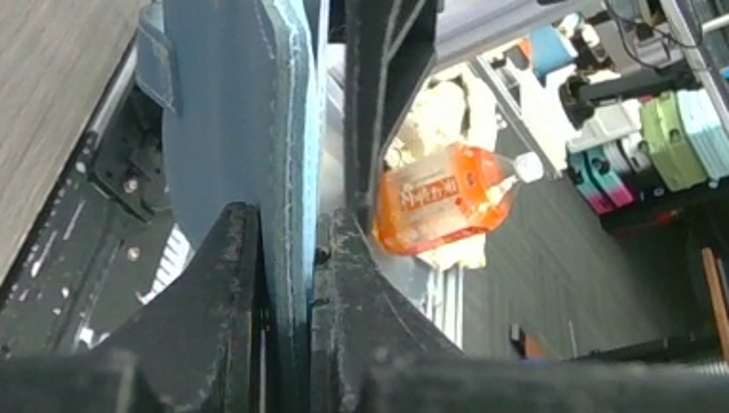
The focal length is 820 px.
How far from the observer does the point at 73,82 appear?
0.640 m

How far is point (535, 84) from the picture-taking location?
1657 mm

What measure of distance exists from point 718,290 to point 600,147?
6.982 feet

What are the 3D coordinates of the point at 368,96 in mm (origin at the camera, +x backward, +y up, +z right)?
(-180, 25, 1)

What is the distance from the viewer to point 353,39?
0.183 meters

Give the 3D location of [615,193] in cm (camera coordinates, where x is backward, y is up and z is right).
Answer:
(-523.4, 9.9, 153.2)

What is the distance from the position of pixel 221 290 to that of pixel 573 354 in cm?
427.9

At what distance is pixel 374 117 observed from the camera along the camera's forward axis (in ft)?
0.594

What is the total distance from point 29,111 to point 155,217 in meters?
0.137

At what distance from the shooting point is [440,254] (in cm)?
107.3

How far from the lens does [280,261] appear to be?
11.0 centimetres

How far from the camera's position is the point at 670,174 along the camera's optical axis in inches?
195.72

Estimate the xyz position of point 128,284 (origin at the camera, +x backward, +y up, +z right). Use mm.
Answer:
(-627, -59, -181)

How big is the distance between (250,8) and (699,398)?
0.103 m

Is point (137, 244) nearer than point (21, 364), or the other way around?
point (21, 364)

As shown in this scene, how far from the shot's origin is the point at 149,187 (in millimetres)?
675

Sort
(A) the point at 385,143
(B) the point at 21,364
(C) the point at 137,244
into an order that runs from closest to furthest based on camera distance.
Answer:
(B) the point at 21,364 < (A) the point at 385,143 < (C) the point at 137,244

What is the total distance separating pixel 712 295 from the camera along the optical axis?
10.341 feet

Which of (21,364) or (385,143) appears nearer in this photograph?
(21,364)

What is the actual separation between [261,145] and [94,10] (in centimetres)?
62.3

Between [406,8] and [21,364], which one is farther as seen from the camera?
[406,8]

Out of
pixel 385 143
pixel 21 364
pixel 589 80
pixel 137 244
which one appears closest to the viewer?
pixel 21 364

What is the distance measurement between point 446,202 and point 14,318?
1.704ft
